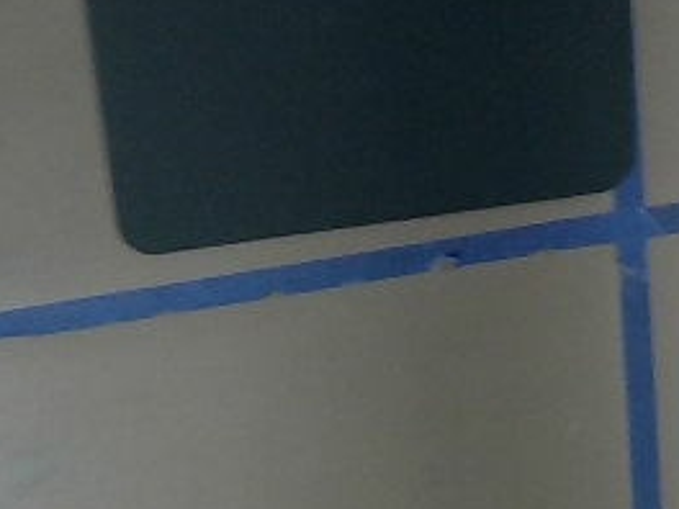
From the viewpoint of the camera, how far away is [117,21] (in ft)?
1.209

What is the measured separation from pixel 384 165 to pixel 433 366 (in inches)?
2.69

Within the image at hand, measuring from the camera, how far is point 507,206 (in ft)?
1.285

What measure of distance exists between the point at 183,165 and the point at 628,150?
140 millimetres

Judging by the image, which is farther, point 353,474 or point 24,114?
point 353,474

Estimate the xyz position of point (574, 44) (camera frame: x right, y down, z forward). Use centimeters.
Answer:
(7.1, -6.3, 38.4)

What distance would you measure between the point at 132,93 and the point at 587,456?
192 mm

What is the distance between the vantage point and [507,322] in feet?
1.304

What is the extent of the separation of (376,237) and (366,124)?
0.118 ft

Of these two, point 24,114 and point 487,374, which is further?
point 487,374

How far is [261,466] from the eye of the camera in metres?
0.398

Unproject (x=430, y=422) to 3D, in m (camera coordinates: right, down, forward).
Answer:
(0.031, 0.056, 0.401)

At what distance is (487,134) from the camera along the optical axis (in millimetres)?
385

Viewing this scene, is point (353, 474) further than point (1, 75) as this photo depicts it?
Yes

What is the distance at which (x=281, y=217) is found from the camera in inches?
15.07

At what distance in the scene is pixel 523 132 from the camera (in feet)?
1.268

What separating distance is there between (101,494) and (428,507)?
111 millimetres

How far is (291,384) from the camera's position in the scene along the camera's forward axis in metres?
0.394

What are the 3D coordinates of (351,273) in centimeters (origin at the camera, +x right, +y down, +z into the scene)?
(0.4, 0.6, 38.9)

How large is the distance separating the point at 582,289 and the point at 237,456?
12.6 centimetres

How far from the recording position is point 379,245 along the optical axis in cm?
39.0
